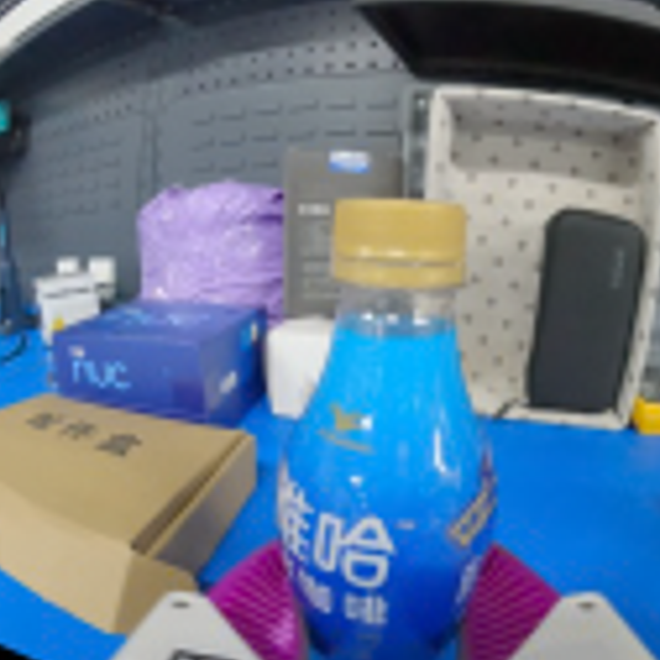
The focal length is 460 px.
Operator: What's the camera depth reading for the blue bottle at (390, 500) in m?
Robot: 0.082m.
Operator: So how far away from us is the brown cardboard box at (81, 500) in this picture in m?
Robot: 0.224m.
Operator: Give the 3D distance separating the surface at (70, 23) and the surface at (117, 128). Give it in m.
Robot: 0.300m.
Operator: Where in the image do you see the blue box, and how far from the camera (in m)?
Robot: (159, 358), 0.395m
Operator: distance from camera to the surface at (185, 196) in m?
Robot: 0.566m.
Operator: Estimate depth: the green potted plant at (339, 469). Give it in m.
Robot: I don't see any green potted plant in this image.
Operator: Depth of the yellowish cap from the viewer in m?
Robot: 0.082m.
